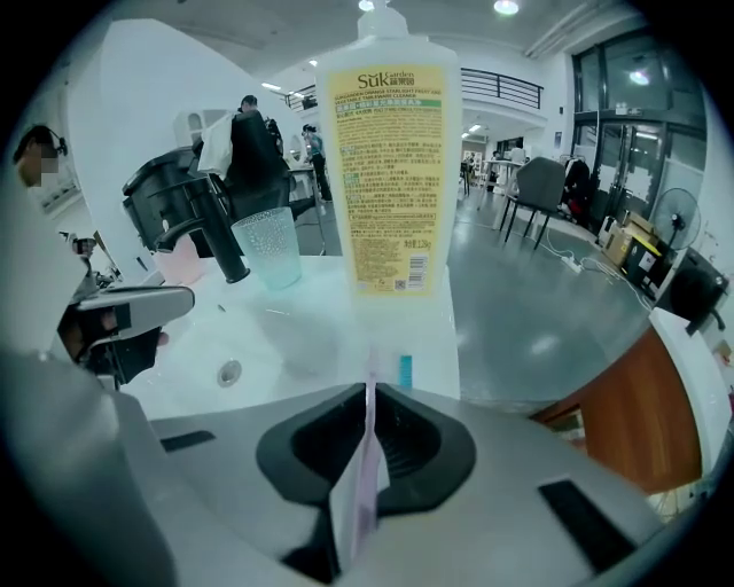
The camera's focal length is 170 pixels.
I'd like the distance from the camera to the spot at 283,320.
Roughly 0.187 m from the viewpoint.

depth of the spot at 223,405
Roughly 0.128 m from the viewpoint.

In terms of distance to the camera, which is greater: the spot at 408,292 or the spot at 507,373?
the spot at 507,373

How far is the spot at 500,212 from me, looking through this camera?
Roughly 1.495 m from the viewpoint.

